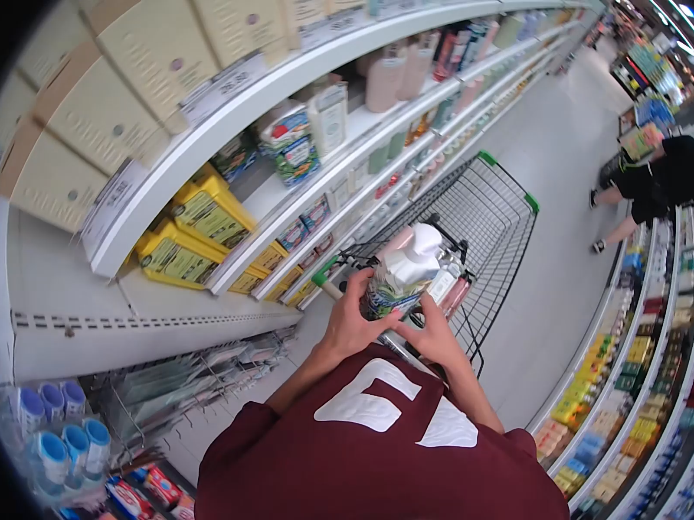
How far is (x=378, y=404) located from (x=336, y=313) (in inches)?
6.10

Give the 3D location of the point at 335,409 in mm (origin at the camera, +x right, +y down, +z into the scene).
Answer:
(-16, 171, 272)

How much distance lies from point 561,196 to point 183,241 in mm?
2693

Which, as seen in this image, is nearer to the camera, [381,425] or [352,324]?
[381,425]

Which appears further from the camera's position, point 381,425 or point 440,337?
point 440,337

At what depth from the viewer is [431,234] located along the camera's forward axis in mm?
319

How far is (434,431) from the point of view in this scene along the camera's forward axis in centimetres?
25.2

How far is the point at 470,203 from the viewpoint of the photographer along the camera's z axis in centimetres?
115.3

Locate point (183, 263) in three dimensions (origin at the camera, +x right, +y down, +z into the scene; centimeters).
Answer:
(-27.5, 0.5, 38.6)

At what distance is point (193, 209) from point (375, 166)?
616 mm

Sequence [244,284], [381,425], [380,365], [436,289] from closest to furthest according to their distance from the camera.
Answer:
[381,425] → [380,365] → [244,284] → [436,289]

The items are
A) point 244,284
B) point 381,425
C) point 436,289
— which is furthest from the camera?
point 436,289

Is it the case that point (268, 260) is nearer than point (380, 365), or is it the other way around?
point (380, 365)

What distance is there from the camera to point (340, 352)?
385mm

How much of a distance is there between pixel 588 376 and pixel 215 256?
2183mm

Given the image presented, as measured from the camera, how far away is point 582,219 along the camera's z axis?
173.6cm

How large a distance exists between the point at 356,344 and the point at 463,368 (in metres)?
0.180

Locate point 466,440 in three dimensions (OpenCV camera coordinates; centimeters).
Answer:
(13.3, 20.8, 23.0)

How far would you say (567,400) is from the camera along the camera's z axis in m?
1.135

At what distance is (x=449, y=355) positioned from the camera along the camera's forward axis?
1.245 ft

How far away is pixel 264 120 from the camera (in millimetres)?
360

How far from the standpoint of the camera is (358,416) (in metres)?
0.256

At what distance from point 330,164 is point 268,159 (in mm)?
136
